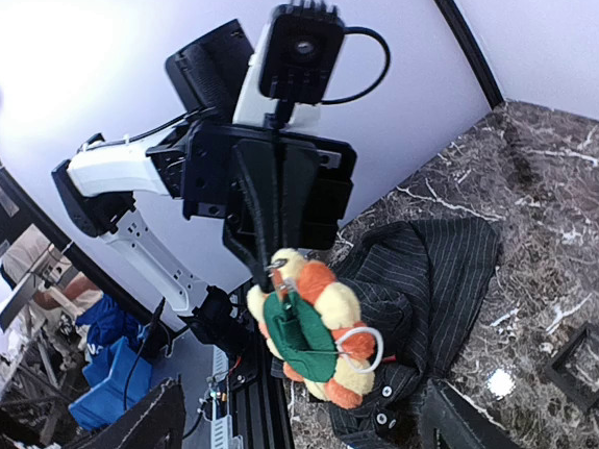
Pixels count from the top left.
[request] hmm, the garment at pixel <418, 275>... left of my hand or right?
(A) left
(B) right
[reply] B
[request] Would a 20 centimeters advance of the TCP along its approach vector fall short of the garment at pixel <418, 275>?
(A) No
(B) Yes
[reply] B
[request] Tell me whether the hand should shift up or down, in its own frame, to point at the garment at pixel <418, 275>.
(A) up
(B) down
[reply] B
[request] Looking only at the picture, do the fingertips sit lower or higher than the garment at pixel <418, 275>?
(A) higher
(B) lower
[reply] B
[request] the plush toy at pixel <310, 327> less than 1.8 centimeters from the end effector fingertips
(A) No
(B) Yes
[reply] A
